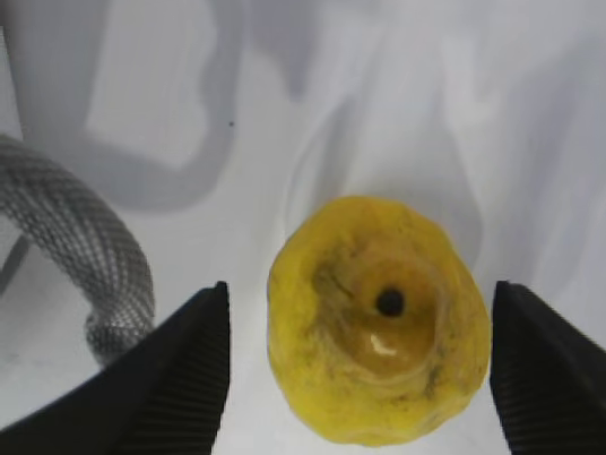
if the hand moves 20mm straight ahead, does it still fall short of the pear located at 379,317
No

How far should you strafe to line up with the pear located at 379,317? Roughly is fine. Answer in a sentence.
That's 5mm to the right.

